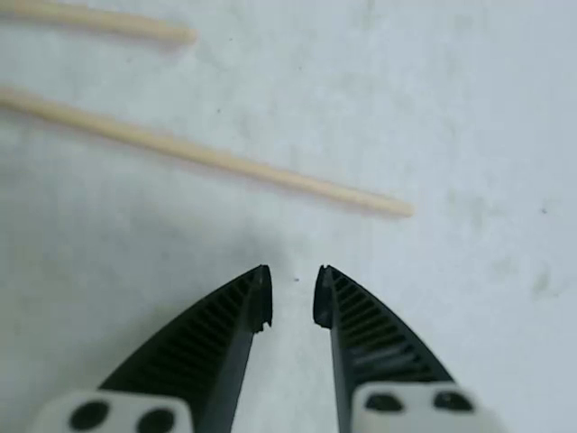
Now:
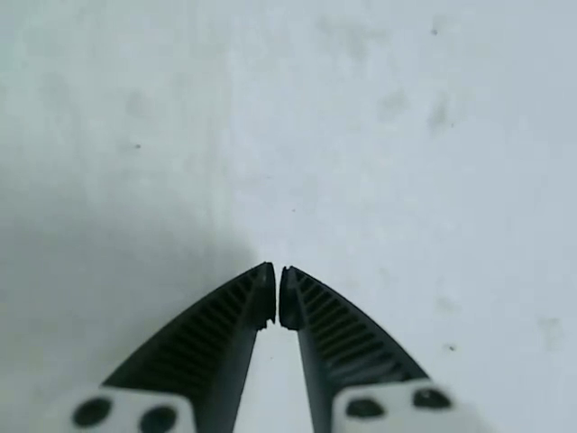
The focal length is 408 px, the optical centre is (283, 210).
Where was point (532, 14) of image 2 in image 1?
out of view
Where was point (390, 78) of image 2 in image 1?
[499, 242]
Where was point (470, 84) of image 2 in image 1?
[568, 255]
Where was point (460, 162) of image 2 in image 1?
[554, 324]
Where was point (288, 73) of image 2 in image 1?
[415, 230]
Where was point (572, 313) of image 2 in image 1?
out of view
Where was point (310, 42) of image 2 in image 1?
[436, 207]
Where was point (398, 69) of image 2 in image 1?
[506, 236]
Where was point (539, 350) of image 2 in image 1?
out of view
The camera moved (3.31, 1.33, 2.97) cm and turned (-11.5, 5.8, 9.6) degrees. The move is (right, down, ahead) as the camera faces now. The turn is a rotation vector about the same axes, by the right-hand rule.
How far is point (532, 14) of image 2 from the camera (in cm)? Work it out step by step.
Same point in image 1: out of view, so can't triangulate
Depth by eye ≈ 18.7 cm
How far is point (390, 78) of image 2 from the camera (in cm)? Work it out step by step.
Same point in image 1: (499, 242)
Lens distortion: small
Corrected for the turn = (499, 242) rotated by (11.5, -5.8, -9.6) degrees = (447, 128)
Disparity in x = 447 − 390 = 57 px
Pixels from centre = 447 − 283 = 164 px
Depth = (focal length × move right − pixels from centre × move ahead) / disparity = (408 × 3.31 − 164 × 2.97) / 57 = (1350.48 − 487.08) / 57 = 863.4 / 57 = 15.1 cm
